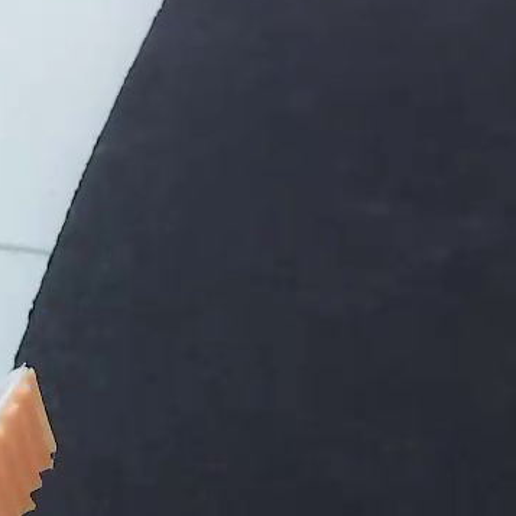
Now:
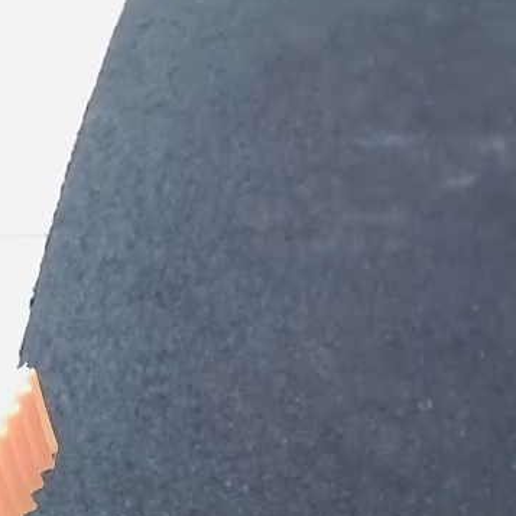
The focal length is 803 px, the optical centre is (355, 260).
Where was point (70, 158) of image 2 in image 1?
[78, 186]
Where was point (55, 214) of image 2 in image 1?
[59, 236]
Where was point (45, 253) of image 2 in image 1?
[47, 270]
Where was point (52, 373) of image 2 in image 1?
[47, 380]
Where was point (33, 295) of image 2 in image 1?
[33, 307]
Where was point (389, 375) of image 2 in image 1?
[363, 414]
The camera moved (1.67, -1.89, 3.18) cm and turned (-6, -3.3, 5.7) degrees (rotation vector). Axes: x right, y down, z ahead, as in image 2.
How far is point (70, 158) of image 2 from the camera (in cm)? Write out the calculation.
Same point in image 1: (78, 186)
Lens distortion: too large to triangulate
Depth by eye ≈ 43.3 cm
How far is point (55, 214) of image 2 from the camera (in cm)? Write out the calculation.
Same point in image 1: (59, 236)
Lens distortion: too large to triangulate
Depth by eye ≈ 41.1 cm
